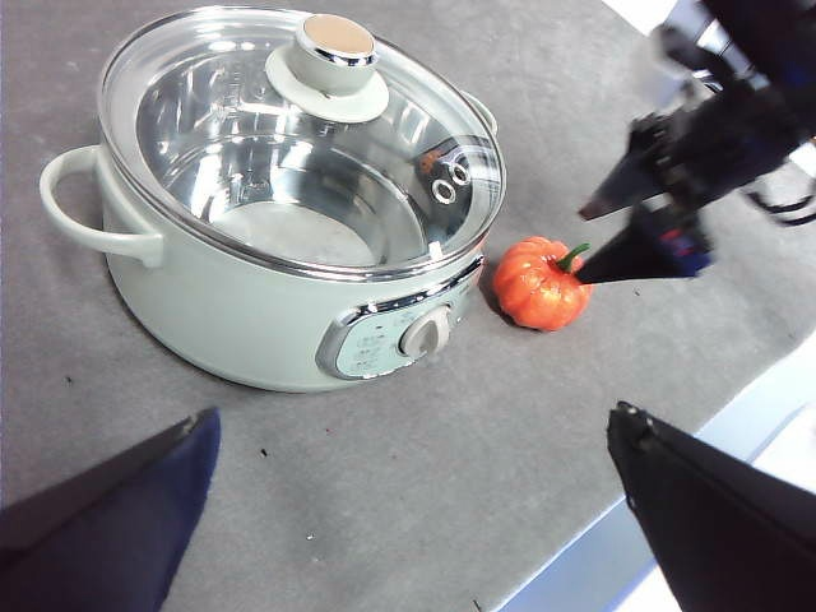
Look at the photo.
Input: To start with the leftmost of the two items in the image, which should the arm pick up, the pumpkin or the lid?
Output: the lid
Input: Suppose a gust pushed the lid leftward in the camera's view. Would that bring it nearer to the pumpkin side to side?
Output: no
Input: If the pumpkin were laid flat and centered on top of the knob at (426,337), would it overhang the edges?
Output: yes
